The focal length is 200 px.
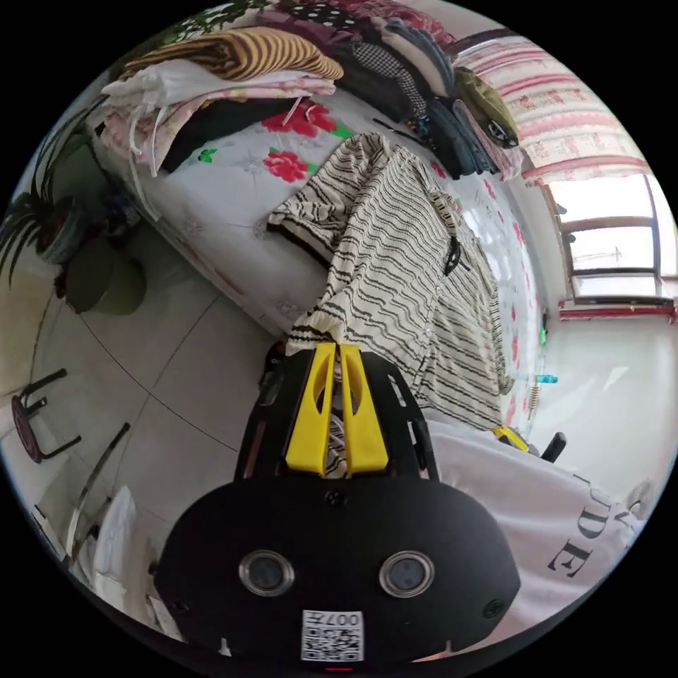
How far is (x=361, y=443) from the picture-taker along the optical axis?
67mm

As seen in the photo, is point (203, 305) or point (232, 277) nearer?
point (232, 277)

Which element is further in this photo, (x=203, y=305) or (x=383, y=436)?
(x=203, y=305)

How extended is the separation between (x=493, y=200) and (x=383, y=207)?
113.7 cm

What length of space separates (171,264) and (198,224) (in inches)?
36.99

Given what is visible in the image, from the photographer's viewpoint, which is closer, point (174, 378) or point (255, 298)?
point (255, 298)

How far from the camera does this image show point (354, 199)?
0.994ft

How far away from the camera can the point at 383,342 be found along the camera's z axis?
328 millimetres

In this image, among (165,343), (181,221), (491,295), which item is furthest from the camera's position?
(165,343)

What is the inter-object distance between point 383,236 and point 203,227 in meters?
0.302

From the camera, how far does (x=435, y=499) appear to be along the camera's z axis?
4.4 centimetres

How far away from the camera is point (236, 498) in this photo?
43mm

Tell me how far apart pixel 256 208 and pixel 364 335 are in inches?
9.83

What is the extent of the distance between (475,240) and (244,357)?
1.162 m

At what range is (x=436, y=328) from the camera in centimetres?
41.3

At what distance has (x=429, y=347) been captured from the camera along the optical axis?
0.389m

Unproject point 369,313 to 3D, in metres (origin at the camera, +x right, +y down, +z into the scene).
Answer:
(0.043, -0.048, 0.311)

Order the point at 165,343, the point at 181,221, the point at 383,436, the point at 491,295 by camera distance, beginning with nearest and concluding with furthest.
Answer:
the point at 383,436, the point at 181,221, the point at 491,295, the point at 165,343

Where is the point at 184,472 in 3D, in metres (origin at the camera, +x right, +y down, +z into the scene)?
(-0.880, 0.718, 0.750)

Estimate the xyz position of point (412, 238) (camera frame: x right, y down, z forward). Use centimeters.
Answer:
(15.2, -22.7, 37.5)

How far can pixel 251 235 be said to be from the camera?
0.229 m

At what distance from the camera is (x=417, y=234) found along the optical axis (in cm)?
38.0

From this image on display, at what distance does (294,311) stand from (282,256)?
81 mm
